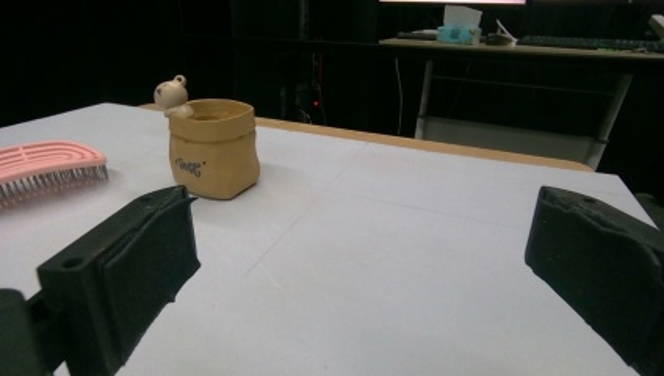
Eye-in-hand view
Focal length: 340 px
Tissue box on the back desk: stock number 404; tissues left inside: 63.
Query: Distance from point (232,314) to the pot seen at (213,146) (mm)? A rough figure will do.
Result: Approximately 149 mm.
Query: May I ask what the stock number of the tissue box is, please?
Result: Stock number 404
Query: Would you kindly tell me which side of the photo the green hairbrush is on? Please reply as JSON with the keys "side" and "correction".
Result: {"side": "left", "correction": "The brush is pink, not green."}
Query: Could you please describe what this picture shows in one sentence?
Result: A robot gripper's two dark jaws frame a white tabletop holding a tan sack-shaped container with a small animal figure on its rim and a pink brush, with another desk in the dim background.
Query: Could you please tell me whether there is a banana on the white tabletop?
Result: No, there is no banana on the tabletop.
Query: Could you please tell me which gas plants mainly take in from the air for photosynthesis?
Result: Carbon dioxide
